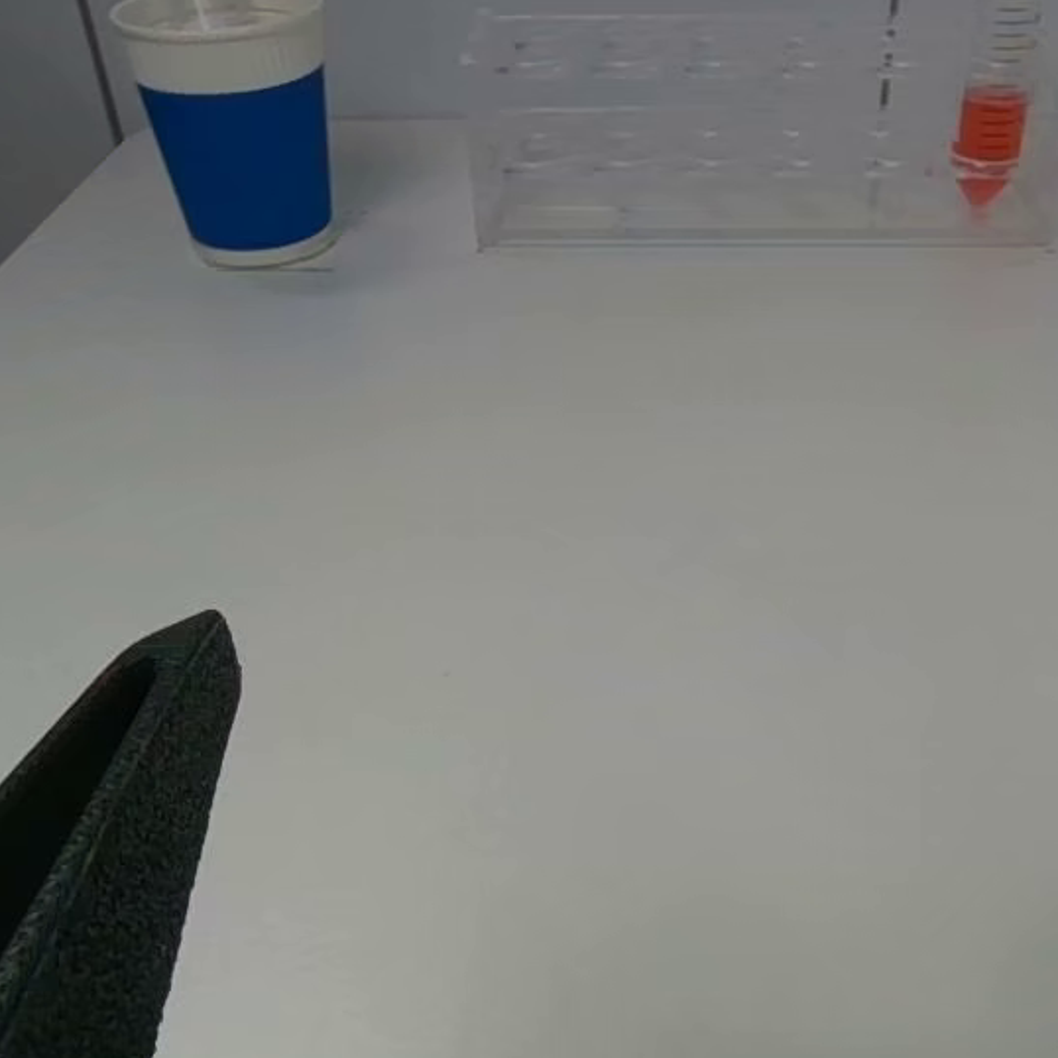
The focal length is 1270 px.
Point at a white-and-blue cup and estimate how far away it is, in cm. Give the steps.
Location: (225, 65)
Edges: (154, 131), (326, 122)
Apparent size = sqrt((326 - 154)^2 + (131 - 122)^2) = 172 px
Physical size ≈ 6.5 cm
Distance from the camera = focal length * physical size / apparent size = 1270 * 6.5 / 172 = 48.0 cm
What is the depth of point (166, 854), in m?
0.103
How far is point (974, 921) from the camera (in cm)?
25.9
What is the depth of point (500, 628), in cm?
33.3
